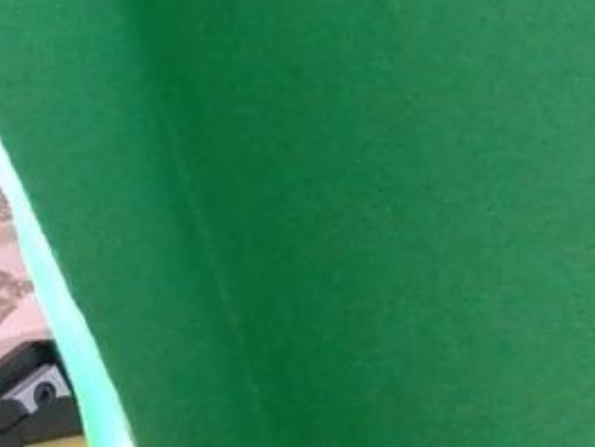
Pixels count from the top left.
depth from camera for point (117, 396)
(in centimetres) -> Estimated at 7.6 centimetres.
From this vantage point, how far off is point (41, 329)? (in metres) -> 0.699 metres.
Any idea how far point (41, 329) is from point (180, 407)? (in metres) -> Close to 0.647 metres.
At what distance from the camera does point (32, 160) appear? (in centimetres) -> The camera is 6.6 centimetres from point (32, 160).
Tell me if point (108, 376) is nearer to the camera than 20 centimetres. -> Yes.
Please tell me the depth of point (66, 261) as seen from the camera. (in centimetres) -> 6.9 centimetres.
